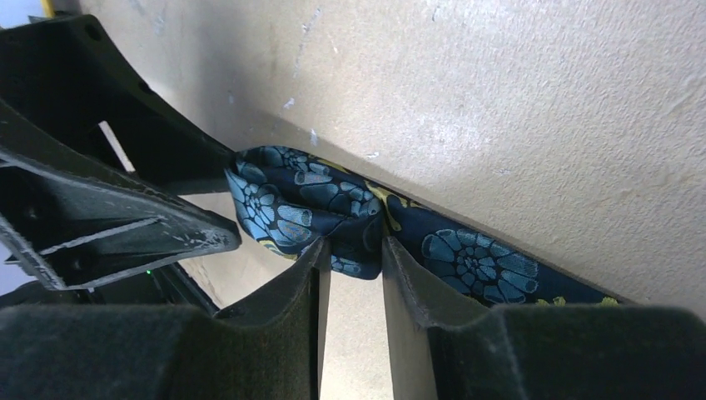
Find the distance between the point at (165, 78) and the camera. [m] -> 0.260 metres or so.
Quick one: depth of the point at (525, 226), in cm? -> The depth is 11.9 centimetres.
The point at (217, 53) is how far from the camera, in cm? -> It's about 20.4 centimetres away.
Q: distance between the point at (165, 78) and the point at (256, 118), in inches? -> 4.4 inches or so.
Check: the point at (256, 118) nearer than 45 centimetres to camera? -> yes
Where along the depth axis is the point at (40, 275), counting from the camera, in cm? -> Close to 15.5 centimetres.
